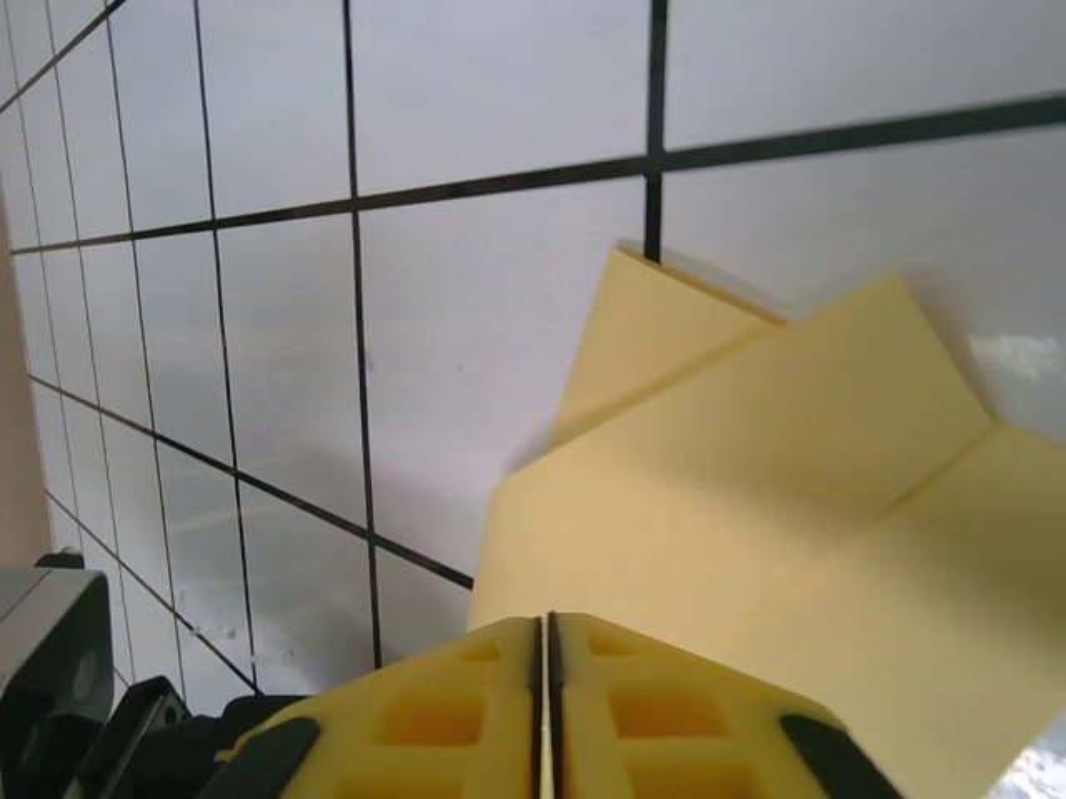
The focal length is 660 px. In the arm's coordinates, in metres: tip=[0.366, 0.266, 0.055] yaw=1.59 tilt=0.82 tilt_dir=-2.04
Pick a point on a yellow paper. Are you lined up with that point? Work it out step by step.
Yellow paper: at (660, 523)
Spot straight below the gripper: (704, 565)
Gap right in the image ≈ -0.010 m
Gap up in the image ≈ 0.007 m
Image right, in the arm's axes = (cos(yaw), sin(yaw)) = (cos(1.59), sin(1.59)) = (-0.019, 1.000)
Image up, in the arm's axes = (-sin(yaw), cos(yaw)) = (-1.000, -0.019)
Move = gap right × image right + gap up × image up = -0.010 × (-0.019, 1.000) + 0.007 × (-1.000, -0.019) = (-0.007, -0.010) m
Goal = tip + move = (0.366, 0.266) + (-0.007, -0.010) = (0.359, 0.256) m
Distance to move = √((-0.007)² + (-0.010)²) = 0.012 m
Lined up (within 0.02 m)? 0.012 < 0.02, so yes
